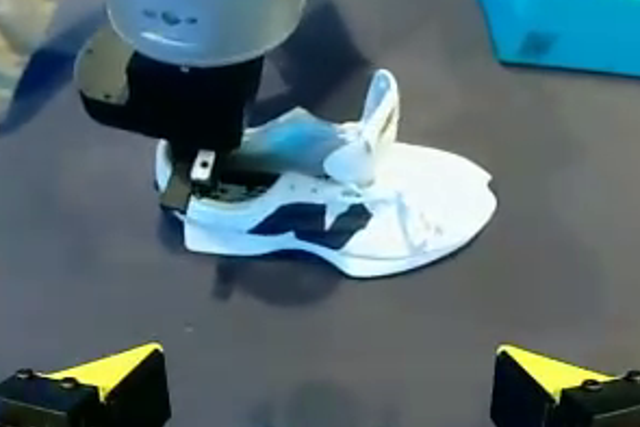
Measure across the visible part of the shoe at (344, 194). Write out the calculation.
Real size: about 22.3 cm
Edge pixels: (216, 253), (439, 152)
Size in pixels = sqrt((439 - 216)^2 + (253 - 152)^2) = 245 px
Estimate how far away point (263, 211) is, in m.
0.341
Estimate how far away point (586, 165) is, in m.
0.464
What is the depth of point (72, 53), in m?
0.534
